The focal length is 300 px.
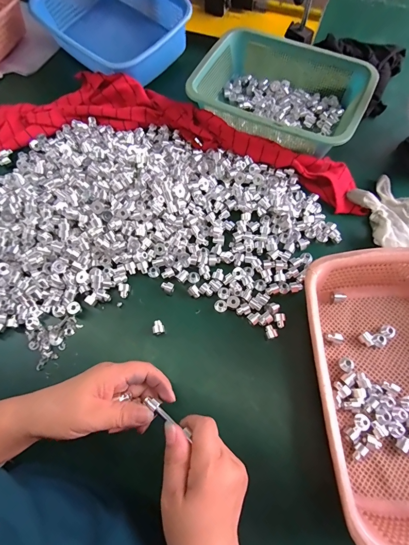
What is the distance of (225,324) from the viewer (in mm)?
404

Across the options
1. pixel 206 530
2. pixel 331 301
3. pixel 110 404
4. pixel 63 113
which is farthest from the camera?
pixel 63 113

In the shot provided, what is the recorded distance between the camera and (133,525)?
26.4cm

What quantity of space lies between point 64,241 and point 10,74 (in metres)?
0.434

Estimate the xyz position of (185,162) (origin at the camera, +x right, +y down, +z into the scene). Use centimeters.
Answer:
(-3.0, -17.6, 48.3)

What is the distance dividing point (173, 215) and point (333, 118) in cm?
33.7

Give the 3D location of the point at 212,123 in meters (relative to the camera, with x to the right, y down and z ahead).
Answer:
(0.012, -0.238, 0.481)

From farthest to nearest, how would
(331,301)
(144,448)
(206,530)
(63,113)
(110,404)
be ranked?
(63,113) > (331,301) > (144,448) > (110,404) > (206,530)

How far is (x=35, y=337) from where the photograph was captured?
1.291 ft

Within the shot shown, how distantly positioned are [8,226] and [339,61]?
0.588 metres

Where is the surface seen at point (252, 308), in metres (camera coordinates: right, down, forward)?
(0.064, 0.048, 0.401)

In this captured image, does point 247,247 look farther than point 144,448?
Yes

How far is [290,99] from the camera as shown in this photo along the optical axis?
530 mm

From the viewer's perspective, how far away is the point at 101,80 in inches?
20.89

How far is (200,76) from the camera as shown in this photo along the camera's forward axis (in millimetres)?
498

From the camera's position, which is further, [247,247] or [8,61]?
[8,61]

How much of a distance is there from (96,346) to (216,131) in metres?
0.374

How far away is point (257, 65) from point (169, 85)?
0.667 ft

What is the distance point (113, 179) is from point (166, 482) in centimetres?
37.5

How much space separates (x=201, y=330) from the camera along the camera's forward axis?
0.404 meters

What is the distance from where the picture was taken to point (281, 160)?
476 mm

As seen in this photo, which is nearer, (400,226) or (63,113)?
(400,226)

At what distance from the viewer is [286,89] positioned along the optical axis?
0.547 m
